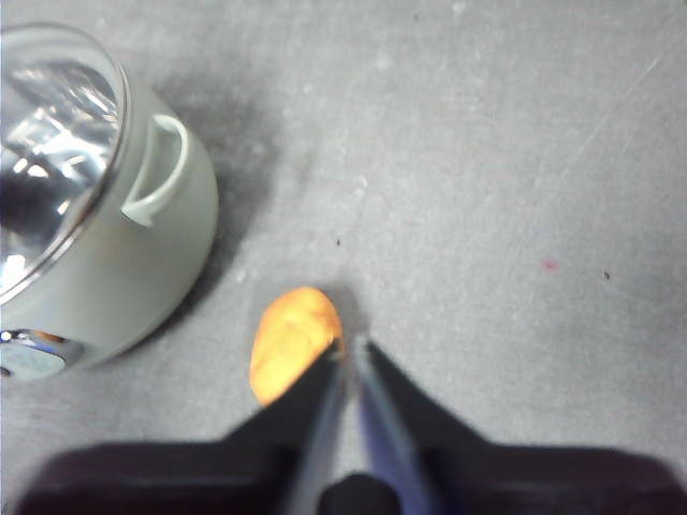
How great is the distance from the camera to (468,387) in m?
0.33

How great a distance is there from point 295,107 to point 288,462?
428 millimetres

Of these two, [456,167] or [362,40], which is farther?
[362,40]

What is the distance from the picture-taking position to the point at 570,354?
319 millimetres

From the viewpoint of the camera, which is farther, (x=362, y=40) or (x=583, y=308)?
(x=362, y=40)

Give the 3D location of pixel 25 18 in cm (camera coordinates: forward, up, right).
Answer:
(62.9, 31.1, -42.7)

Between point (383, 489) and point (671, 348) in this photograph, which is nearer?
point (383, 489)

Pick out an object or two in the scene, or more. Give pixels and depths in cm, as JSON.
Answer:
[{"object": "potato", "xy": [291, 337], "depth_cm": 31.0}]

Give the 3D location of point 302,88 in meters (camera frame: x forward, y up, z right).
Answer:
(0.462, 0.160, -0.048)

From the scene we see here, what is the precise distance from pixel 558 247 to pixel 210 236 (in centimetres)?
26.3

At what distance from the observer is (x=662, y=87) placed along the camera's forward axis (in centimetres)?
37.1

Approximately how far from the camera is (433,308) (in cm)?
35.3

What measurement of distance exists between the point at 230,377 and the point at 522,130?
0.30m

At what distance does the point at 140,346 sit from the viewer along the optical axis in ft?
1.32

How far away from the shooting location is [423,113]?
1.369 ft

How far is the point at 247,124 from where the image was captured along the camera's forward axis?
1.513 feet

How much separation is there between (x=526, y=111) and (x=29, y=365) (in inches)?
16.07

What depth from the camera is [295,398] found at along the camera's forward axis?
9.4 centimetres
